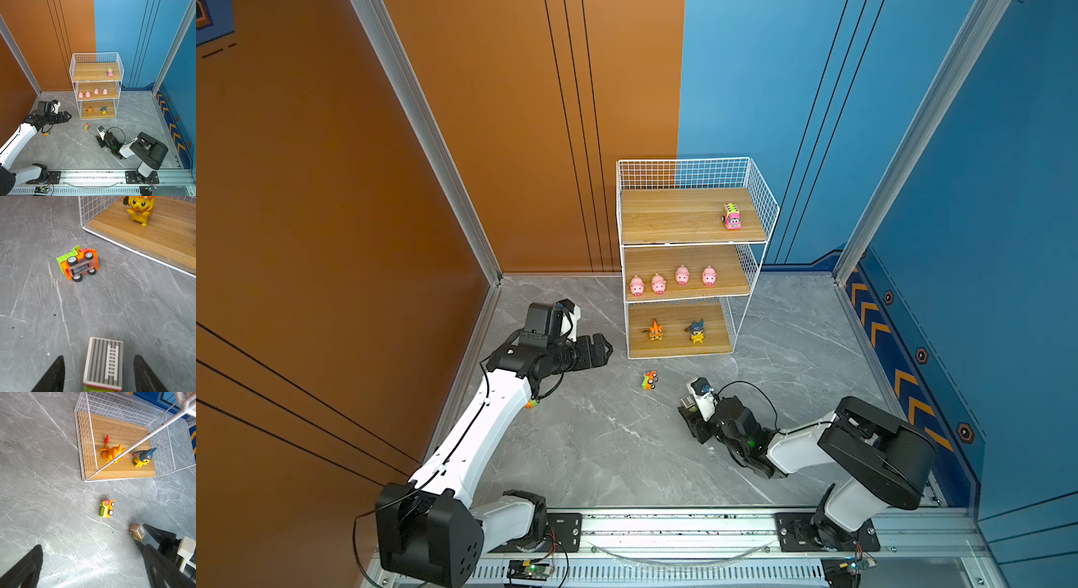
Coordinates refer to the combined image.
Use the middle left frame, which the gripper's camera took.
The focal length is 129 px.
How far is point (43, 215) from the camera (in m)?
0.278
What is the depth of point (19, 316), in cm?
15.1
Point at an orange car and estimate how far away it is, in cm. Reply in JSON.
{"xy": [78, 264], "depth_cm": 16.4}
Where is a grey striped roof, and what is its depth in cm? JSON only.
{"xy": [103, 371], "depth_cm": 8.4}
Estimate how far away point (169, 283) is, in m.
0.172
